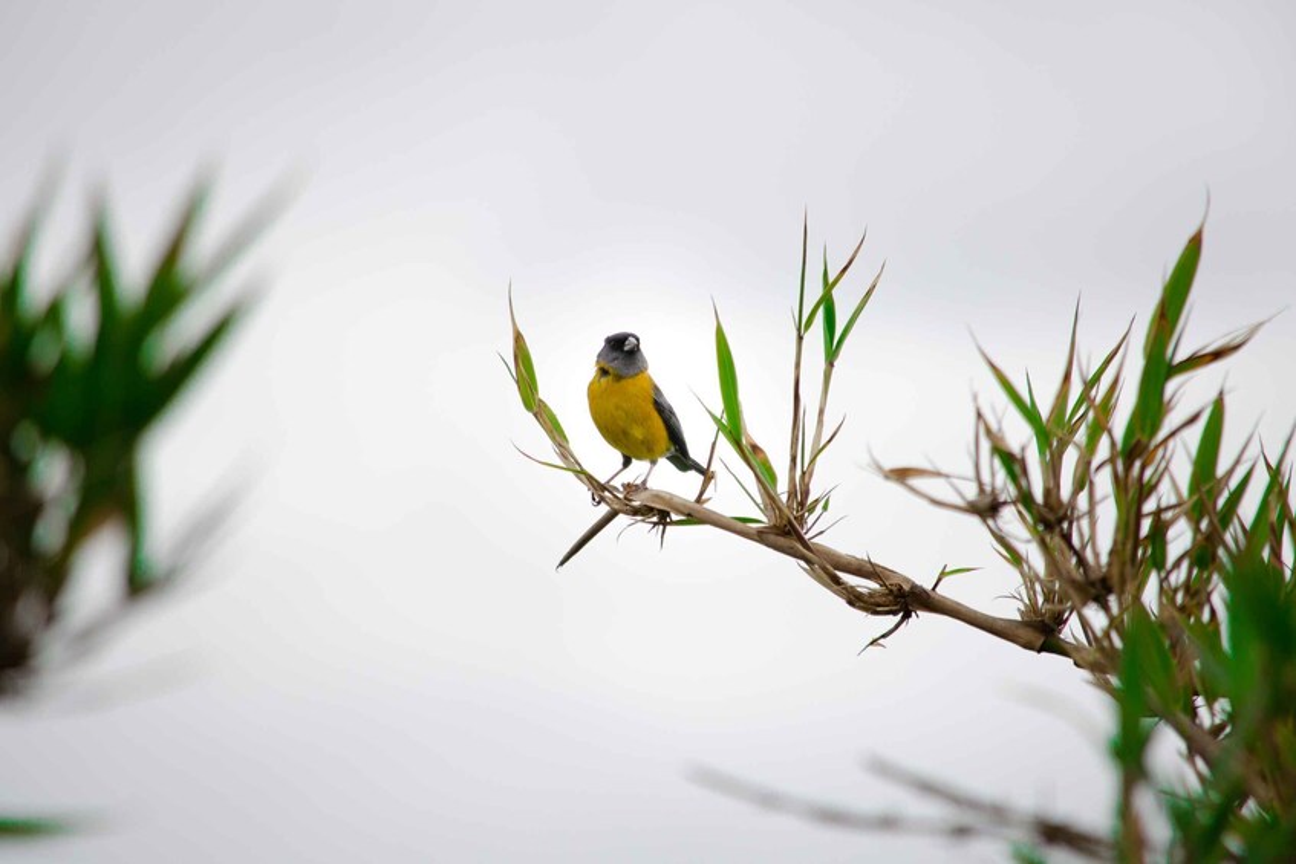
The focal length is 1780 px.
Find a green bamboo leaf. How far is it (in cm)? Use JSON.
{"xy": [1162, 349], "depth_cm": 100.8}
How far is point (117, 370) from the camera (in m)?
0.804
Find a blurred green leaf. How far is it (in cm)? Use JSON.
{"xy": [1206, 462], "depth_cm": 108.6}
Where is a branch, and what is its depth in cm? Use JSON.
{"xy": [879, 577], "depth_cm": 103.6}
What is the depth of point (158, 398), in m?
0.808
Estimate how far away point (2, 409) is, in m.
0.801
